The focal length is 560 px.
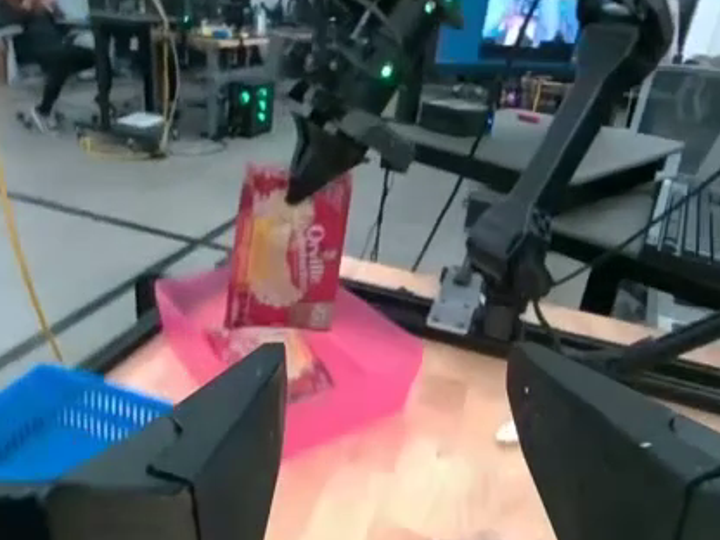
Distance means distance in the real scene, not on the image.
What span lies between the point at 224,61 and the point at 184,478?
206.75 inches

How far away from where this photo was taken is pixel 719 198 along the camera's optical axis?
1.07 m

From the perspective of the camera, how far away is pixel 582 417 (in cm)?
7.9

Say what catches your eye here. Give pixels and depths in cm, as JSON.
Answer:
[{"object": "hanging bag", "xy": [296, 258], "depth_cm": 50.1}]

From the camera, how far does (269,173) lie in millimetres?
474

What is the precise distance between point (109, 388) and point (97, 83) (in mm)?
4372

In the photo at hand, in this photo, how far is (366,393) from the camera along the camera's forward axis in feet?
1.65

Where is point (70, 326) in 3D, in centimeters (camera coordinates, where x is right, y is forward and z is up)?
(-106.8, 202.7, -20.7)

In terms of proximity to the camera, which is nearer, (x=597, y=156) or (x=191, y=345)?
(x=191, y=345)

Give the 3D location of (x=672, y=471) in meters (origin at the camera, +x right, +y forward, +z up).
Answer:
(0.034, 0.062, -0.022)

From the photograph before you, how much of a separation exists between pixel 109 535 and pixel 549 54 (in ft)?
4.44

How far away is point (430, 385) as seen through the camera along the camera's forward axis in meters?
0.60

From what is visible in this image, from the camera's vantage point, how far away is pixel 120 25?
13.205 feet

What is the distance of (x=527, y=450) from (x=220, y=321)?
22.43 inches

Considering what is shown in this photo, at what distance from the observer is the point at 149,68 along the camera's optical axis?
429.2cm

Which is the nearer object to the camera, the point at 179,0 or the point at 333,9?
the point at 333,9

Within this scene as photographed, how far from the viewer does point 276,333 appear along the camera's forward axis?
0.58 meters
